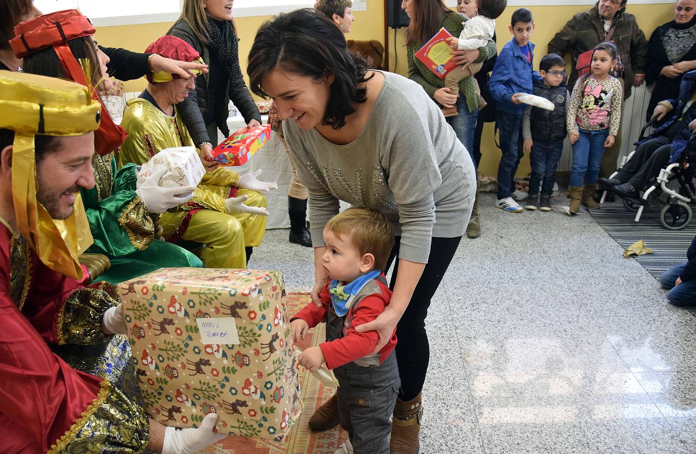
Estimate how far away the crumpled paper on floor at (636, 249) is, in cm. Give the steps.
Endpoints: (623, 255), (652, 249)
Actual size ≈ 20.1 cm
Apparent size = √((652 - 623)² + (255 - 249)²) = 30 px
Focal length ≈ 520 px
Depth = focal length × actual size / apparent size = 520 × 20.1 / 30 = 348.4 cm
